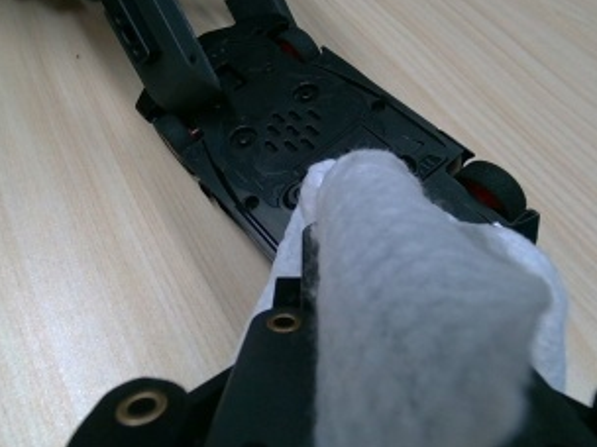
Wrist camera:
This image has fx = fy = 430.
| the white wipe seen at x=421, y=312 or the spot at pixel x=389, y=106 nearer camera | the white wipe seen at x=421, y=312 |
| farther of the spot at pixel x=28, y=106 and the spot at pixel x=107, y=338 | the spot at pixel x=28, y=106 |
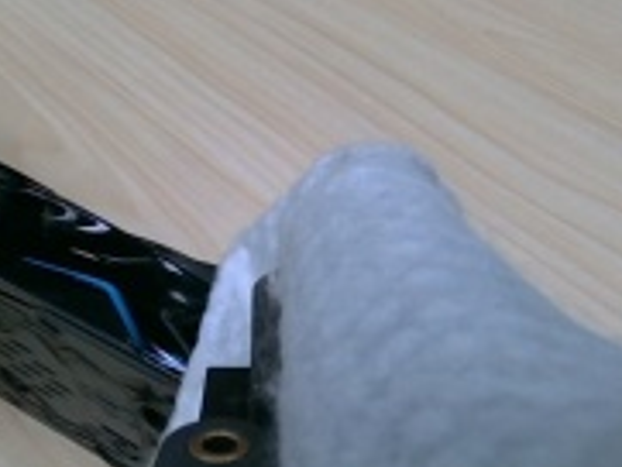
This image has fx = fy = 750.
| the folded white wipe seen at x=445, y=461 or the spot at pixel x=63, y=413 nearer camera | the folded white wipe seen at x=445, y=461 |
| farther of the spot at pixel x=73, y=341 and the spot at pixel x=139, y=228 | the spot at pixel x=139, y=228 |
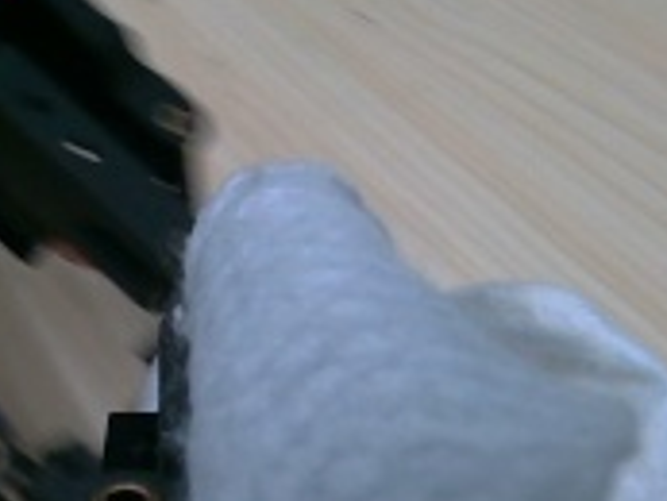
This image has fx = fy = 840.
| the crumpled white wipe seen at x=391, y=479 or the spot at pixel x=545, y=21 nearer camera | the crumpled white wipe seen at x=391, y=479 |
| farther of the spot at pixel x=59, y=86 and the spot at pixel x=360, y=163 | the spot at pixel x=360, y=163 |
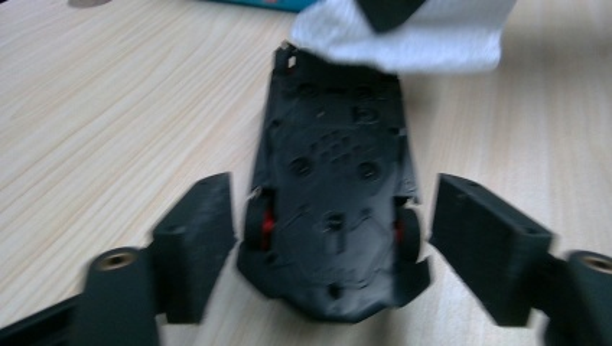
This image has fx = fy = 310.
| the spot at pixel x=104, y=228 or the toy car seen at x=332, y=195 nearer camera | the toy car seen at x=332, y=195 |
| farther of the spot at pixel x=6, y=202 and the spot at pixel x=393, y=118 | the spot at pixel x=6, y=202 |
